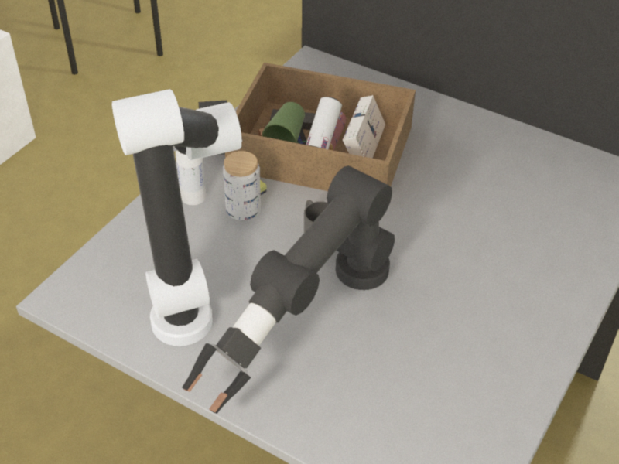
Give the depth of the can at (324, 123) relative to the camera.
The can at (324, 123) sits about 217 cm away.
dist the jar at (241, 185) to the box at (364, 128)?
The distance is about 38 cm.
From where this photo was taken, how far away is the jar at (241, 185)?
I'd say 206 cm.
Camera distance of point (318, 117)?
Roughly 218 cm from the viewpoint.
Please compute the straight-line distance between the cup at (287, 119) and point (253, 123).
roughly 17 cm
